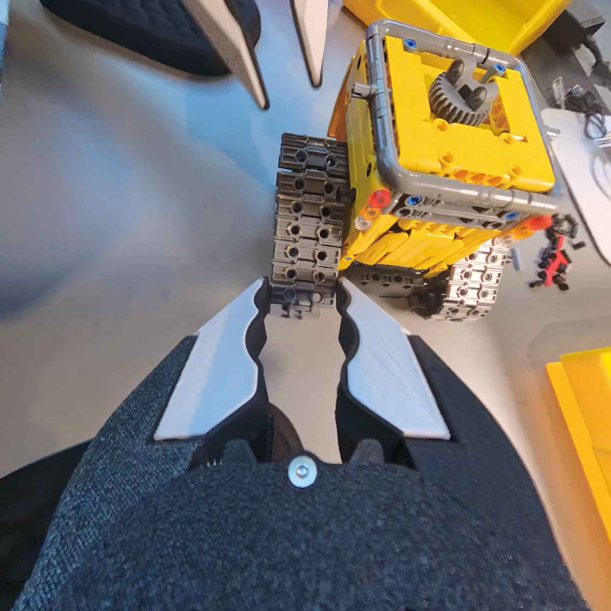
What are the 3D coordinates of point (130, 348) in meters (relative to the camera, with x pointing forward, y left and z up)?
(0.164, 0.112, -0.027)

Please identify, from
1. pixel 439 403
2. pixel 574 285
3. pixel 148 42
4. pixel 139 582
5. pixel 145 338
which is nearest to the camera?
pixel 139 582

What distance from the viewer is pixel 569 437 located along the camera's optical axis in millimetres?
206

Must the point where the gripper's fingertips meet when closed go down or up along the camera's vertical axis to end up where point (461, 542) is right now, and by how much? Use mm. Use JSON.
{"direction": "down", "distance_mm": 54}

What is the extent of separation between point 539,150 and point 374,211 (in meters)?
0.078

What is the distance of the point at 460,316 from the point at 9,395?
0.289 meters

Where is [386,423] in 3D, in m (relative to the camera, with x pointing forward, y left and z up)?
(0.065, -0.020, -0.030)

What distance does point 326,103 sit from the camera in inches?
10.20

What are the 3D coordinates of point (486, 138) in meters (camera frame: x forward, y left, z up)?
(0.108, -0.076, 0.070)

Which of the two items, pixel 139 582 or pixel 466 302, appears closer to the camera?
pixel 139 582

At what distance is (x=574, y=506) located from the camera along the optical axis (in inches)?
7.50

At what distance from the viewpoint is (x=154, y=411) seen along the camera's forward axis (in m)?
0.067

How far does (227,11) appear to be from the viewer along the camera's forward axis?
0.103 m

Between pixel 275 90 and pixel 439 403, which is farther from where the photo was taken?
pixel 275 90

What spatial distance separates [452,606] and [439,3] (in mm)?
572

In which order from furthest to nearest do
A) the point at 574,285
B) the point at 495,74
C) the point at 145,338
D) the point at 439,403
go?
1. the point at 574,285
2. the point at 145,338
3. the point at 495,74
4. the point at 439,403

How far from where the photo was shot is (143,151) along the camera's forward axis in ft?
0.670

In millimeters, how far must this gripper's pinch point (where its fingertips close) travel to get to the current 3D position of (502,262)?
138

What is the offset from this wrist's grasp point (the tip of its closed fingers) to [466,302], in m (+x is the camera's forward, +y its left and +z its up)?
(0.025, -0.111, -0.013)

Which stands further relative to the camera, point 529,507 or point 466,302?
point 466,302

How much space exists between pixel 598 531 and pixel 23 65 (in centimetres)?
56.6

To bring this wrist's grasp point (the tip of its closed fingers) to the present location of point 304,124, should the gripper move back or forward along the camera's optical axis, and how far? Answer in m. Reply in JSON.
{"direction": "forward", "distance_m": 0.093}

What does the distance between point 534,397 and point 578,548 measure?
0.101 meters

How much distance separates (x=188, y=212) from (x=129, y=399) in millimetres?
166

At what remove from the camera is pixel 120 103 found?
21.2cm

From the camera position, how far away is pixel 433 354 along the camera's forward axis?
8.5cm

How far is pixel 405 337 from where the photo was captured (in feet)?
0.302
